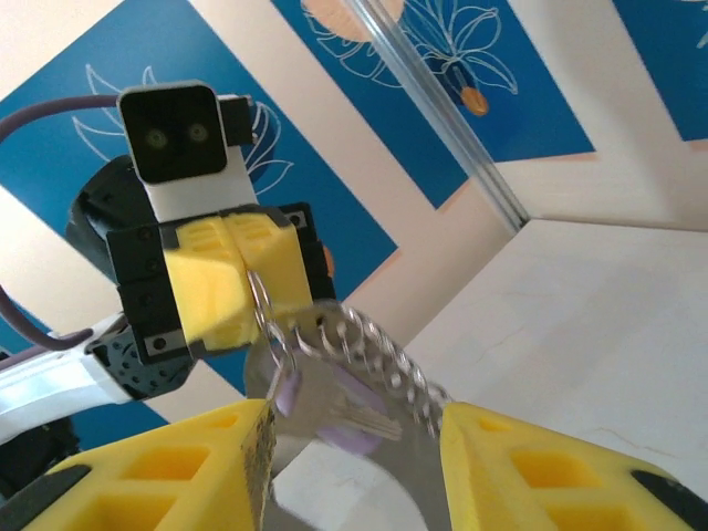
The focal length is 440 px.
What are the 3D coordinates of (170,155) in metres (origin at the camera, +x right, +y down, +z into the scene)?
(-0.084, -0.051, 0.201)

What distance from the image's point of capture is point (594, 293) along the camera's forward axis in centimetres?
60.2

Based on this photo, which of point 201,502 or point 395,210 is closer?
point 201,502

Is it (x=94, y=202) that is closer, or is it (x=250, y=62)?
(x=94, y=202)

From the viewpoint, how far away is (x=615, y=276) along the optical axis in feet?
1.97

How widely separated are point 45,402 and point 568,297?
63.4 cm

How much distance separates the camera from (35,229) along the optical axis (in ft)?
2.25

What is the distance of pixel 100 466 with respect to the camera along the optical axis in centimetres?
6.4

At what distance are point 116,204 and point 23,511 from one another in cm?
24.7

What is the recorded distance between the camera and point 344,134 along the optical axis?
802mm

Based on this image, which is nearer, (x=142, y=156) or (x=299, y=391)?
(x=299, y=391)

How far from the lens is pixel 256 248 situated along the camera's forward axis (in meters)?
0.16

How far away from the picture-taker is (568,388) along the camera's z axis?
1.697ft

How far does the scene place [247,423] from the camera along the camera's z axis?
0.08 meters

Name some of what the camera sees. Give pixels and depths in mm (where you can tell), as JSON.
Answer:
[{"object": "small key", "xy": [332, 401], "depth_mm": 136}, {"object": "keyring", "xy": [261, 301]}]

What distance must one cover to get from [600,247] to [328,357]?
0.66 metres

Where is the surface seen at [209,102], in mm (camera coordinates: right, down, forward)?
(-66, -76, 200)

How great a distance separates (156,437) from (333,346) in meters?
0.07
